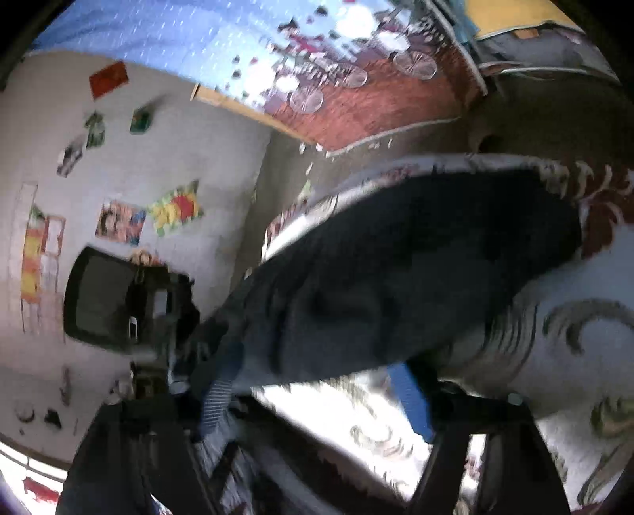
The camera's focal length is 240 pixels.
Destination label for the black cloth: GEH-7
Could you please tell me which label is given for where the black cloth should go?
GEH-7
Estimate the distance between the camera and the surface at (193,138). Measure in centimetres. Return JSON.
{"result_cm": 142.7}
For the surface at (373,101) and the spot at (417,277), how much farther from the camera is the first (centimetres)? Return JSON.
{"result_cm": 44.1}
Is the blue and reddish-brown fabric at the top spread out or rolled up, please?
Spread out
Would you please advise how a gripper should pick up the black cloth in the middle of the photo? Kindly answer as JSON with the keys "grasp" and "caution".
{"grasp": "pinch a loose fold of the black cloth and lift slowly", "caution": "avoid catching the patterned fabric underneath"}
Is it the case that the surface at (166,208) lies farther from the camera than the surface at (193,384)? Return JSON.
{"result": true}
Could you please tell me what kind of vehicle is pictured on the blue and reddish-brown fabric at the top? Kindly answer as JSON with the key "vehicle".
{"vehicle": "bicycle"}
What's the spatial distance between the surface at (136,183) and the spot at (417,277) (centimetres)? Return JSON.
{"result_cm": 184.1}
